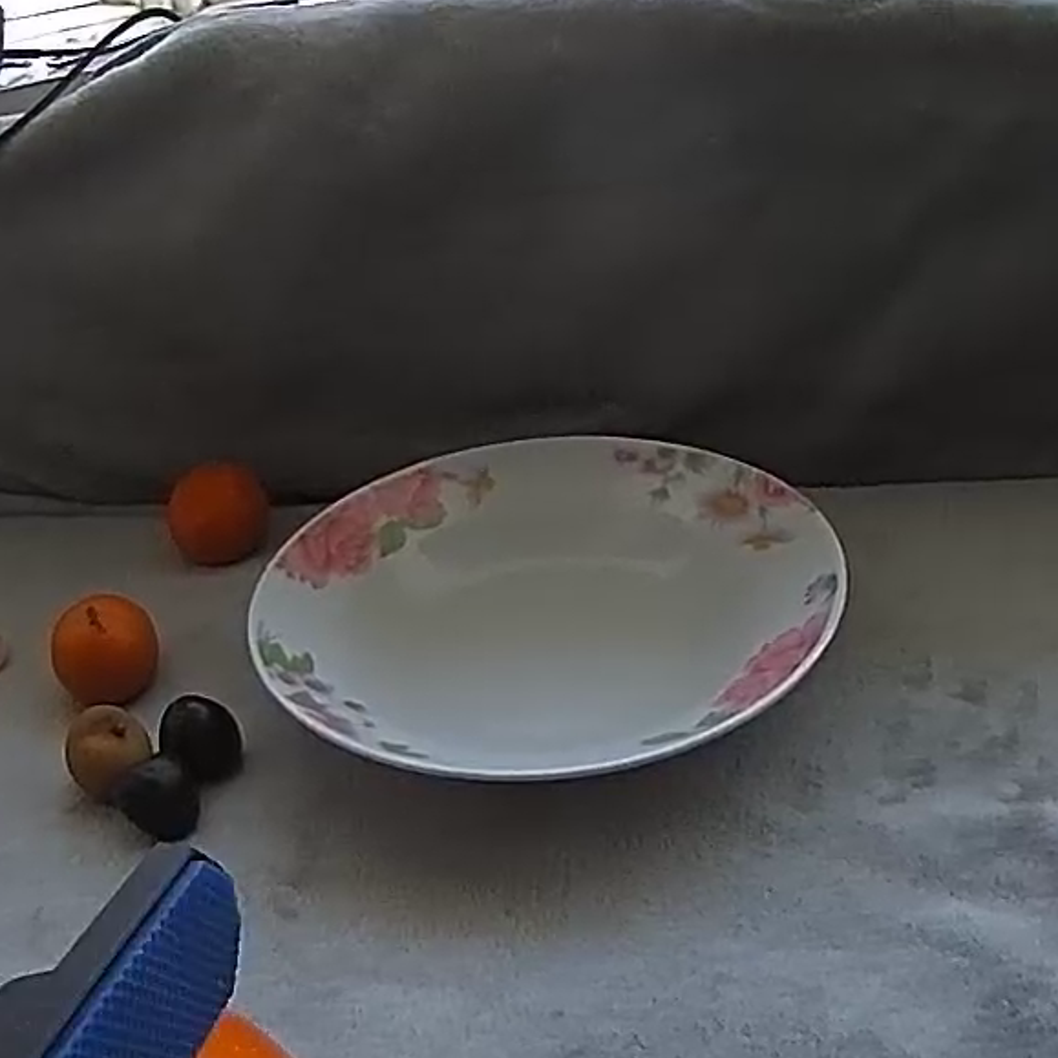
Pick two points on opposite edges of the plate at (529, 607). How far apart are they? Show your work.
Physical span ≈ 17.6 cm
Edges: (251, 608), (841, 608)
Span in the image = 841 − 251 = 590 px
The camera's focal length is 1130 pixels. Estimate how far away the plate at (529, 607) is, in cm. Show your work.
Distance from the camera = focal length × physical span ÷ span in the image = 1130 × 17.6 ÷ 590 = 33.7 cm
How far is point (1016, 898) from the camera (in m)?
0.253
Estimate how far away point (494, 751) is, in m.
0.292
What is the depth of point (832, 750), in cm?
30.6
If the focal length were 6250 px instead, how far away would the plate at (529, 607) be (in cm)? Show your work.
Distance from the camera = focal length × physical span ÷ span in the image = 6250 × 17.6 ÷ 590 = 186.4 cm
